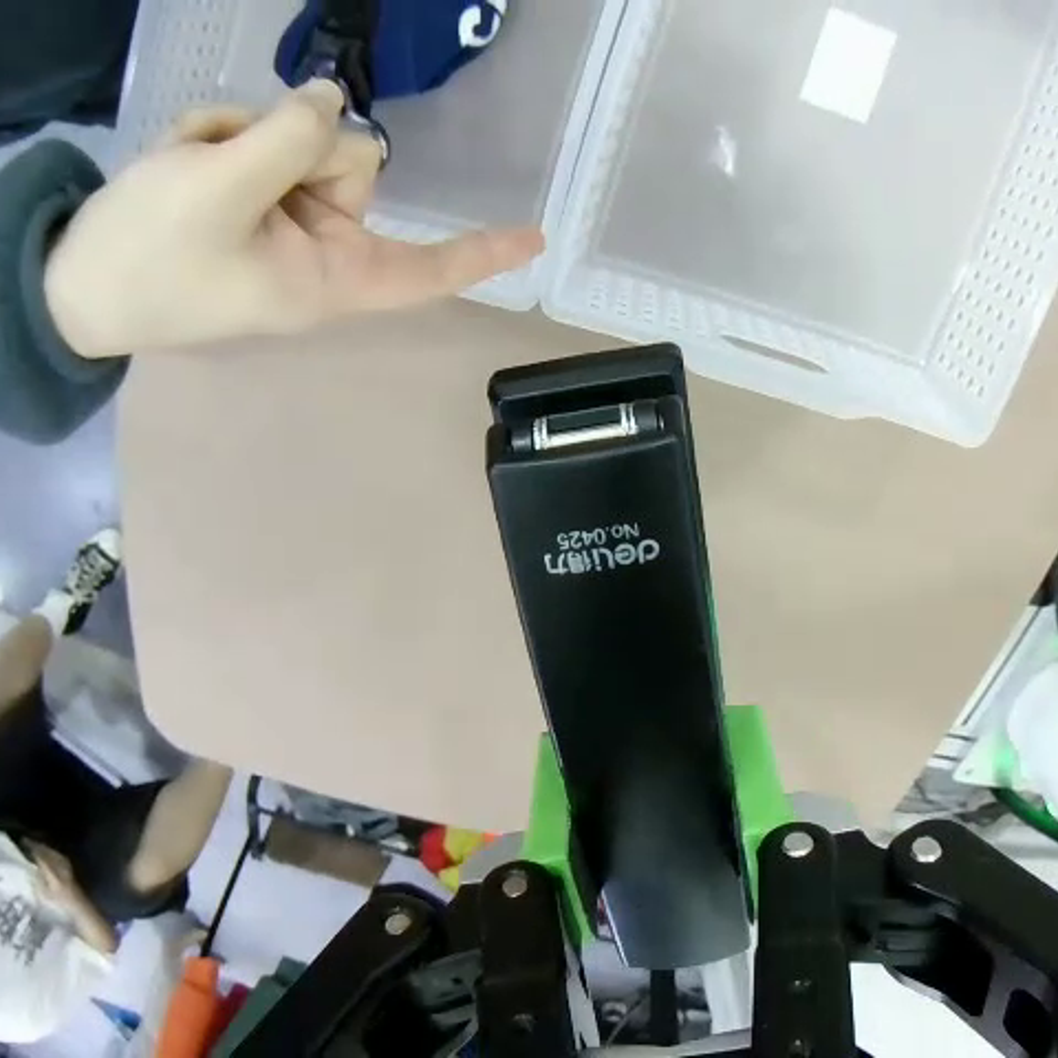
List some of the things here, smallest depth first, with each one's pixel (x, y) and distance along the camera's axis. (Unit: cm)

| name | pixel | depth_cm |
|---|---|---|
| dark blue cloth | [415, 45] | 26.4 |
| clear plastic basket | [499, 142] | 34.7 |
| black and white shoe | [95, 565] | 141.1 |

